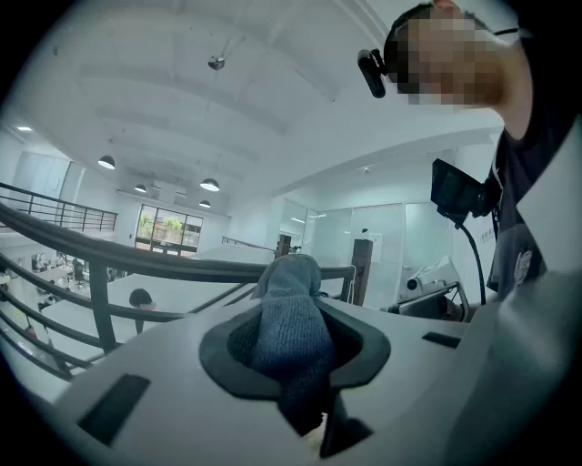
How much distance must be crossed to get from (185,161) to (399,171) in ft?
20.833

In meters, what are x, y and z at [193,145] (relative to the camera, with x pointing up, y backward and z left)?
(2.518, -3.140, 2.871)

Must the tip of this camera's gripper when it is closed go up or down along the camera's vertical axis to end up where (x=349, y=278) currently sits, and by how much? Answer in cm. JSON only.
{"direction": "down", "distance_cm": 33.4}

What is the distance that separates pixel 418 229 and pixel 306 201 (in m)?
2.964

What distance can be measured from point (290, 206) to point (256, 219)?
104.1cm

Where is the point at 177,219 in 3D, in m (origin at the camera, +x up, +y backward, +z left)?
(0.552, -5.749, 5.689)

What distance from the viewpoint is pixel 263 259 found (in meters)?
2.148

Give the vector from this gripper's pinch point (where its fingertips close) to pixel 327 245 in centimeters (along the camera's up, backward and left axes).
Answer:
(-35.8, -368.7, -103.2)

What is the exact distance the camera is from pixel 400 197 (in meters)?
2.477

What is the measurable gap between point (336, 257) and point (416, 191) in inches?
96.70

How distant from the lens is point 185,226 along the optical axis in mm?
5937

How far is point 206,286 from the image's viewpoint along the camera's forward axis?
1.611m

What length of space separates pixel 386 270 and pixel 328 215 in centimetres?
218.4

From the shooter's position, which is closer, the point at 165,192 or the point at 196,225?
the point at 165,192

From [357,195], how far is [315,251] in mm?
2012

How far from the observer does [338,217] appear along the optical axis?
371.9 cm

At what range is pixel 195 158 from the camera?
148.43 inches

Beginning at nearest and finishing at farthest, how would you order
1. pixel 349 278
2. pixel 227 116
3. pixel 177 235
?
pixel 349 278 < pixel 227 116 < pixel 177 235

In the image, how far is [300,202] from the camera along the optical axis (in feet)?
13.229

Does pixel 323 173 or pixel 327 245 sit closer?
pixel 323 173

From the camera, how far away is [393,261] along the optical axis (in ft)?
8.022

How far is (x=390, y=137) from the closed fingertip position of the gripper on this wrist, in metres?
1.698

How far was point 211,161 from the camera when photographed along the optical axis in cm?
396.8

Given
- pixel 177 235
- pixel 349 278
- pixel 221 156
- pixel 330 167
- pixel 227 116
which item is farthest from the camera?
pixel 177 235

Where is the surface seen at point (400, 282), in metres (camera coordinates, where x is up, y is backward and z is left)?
(-1.036, -2.218, -2.183)

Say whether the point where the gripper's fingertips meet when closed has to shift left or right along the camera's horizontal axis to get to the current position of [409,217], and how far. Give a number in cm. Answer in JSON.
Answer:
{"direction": "right", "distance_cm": 246.0}
